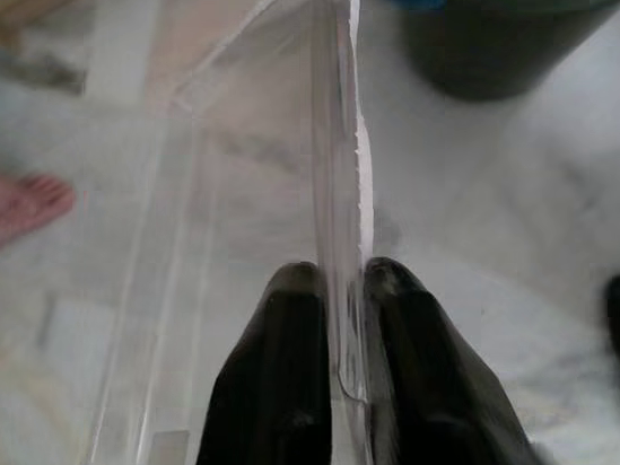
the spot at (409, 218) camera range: 63.6 cm
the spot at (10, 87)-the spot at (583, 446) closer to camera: the spot at (583, 446)
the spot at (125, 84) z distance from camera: 78.2 cm
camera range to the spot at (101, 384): 71.3 cm
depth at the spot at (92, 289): 74.0 cm
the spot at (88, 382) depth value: 71.8 cm
